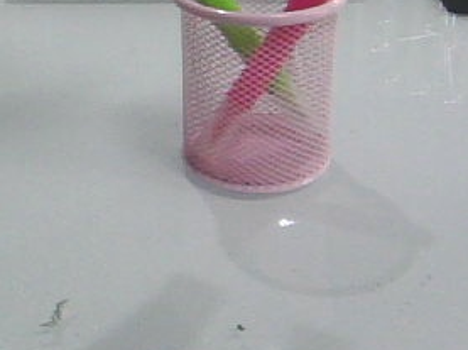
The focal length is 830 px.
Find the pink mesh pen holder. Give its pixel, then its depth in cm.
(261, 92), 40.1 cm
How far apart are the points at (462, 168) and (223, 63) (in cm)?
15.1
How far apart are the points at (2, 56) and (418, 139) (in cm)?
29.6
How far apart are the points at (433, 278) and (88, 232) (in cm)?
16.2
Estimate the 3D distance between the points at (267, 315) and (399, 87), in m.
0.239
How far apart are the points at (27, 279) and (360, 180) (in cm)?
17.9
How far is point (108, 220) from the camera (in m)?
0.410
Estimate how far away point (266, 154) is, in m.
0.412
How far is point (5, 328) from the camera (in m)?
0.341
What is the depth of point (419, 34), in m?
0.623
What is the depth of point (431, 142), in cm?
47.6
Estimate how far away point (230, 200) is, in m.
0.421
